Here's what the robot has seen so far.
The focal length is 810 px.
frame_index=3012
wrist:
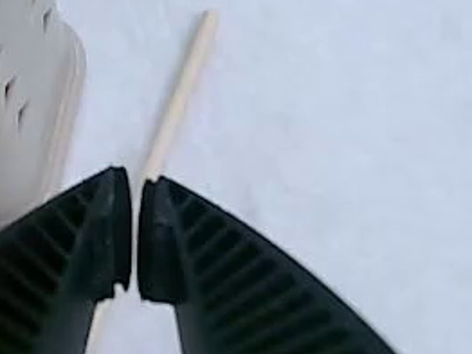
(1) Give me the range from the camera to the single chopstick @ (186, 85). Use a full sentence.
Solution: Along the camera's viewing axis, the single chopstick @ (186, 85) is 252 mm out.
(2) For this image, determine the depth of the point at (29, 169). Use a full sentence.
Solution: The point at (29, 169) has a depth from the camera of 216 mm.
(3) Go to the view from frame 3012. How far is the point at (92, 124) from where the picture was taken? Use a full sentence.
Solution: The distance between the lens and the point at (92, 124) is 249 mm.
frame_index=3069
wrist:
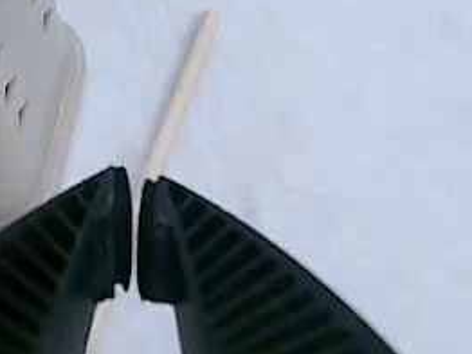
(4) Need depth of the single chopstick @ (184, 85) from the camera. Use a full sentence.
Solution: Along the camera's viewing axis, the single chopstick @ (184, 85) is 251 mm out.
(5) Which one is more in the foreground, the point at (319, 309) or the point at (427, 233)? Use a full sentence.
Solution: Out of the point at (319, 309) and the point at (427, 233), closest to the camera is the point at (319, 309).
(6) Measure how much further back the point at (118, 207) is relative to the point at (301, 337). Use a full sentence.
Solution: The extra depth of the point at (118, 207) over the point at (301, 337) is 34 mm.
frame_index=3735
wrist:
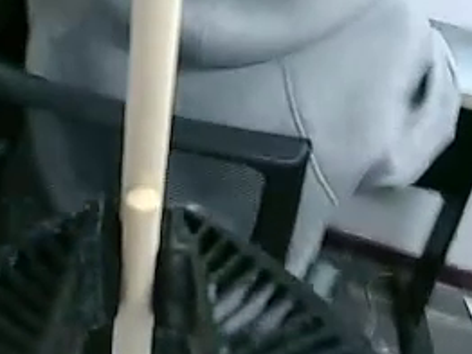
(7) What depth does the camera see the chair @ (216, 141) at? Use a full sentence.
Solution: From where the picture was taken, the chair @ (216, 141) is about 641 mm away.
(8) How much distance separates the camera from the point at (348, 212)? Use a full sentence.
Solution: The point at (348, 212) sits 2255 mm from the camera.
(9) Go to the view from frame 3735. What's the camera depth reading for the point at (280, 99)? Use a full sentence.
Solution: In camera coordinates, the point at (280, 99) has a depth of 858 mm.
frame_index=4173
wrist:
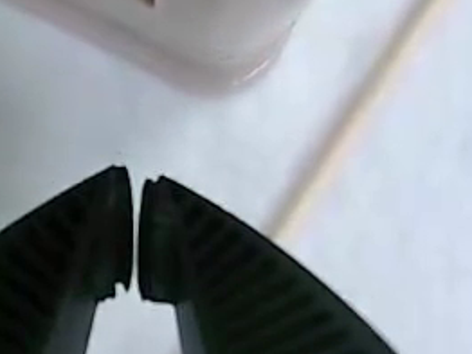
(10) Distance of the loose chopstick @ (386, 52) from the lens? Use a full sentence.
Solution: The distance between the camera and the loose chopstick @ (386, 52) comes out to 209 mm.
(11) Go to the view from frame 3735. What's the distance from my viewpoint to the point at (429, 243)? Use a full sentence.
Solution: The distance between the camera and the point at (429, 243) comes out to 2028 mm.
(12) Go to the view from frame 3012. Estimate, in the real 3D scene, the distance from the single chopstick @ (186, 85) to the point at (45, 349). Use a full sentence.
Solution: As the crow flies, the single chopstick @ (186, 85) to the point at (45, 349) is 162 mm.
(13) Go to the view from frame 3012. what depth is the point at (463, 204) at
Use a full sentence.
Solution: From where the picture was taken, the point at (463, 204) is about 245 mm away.
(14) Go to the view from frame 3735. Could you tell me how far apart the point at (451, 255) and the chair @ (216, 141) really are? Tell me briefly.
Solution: Straight-line distance, the point at (451, 255) to the chair @ (216, 141): 1754 mm.
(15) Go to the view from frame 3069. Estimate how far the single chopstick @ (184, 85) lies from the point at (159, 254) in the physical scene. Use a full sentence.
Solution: Measured point to point, the point at (159, 254) and the single chopstick @ (184, 85) are 130 mm apart.
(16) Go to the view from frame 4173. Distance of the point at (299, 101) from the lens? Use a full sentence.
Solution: In camera coordinates, the point at (299, 101) has a depth of 206 mm.
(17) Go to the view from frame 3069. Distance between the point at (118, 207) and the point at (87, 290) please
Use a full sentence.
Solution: The Euclidean distance from the point at (118, 207) to the point at (87, 290) measures 19 mm.
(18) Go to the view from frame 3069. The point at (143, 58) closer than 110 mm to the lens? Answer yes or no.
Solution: no
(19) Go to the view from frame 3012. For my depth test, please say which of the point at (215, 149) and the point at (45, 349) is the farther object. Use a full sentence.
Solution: Measured from the camera, the farther of the point at (215, 149) and the point at (45, 349) is the point at (215, 149).
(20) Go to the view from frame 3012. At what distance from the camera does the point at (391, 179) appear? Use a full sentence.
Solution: Relative to the camera, the point at (391, 179) sits at a depth of 246 mm.
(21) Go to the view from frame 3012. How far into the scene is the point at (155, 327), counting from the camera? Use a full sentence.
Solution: The camera is separated from the point at (155, 327) by 232 mm.
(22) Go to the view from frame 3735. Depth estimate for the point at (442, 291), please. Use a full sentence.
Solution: The camera sees the point at (442, 291) at a depth of 2291 mm.
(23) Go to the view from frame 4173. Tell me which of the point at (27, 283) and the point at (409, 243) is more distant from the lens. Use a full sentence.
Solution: Ranking the point at (27, 283) and the point at (409, 243) by depth, the farther comes out as the point at (409, 243).
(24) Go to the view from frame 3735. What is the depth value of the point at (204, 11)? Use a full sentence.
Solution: Along the camera's viewing axis, the point at (204, 11) is 825 mm out.
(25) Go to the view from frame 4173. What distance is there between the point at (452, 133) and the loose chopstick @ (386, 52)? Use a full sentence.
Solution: The point at (452, 133) and the loose chopstick @ (386, 52) are 26 mm apart.
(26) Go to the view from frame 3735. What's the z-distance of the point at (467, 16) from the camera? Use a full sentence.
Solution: The image puts the point at (467, 16) at a depth of 2017 mm.
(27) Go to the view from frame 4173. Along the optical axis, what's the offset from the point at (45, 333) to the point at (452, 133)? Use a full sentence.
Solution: The front-to-back separation from the point at (45, 333) back to the point at (452, 133) is 113 mm.
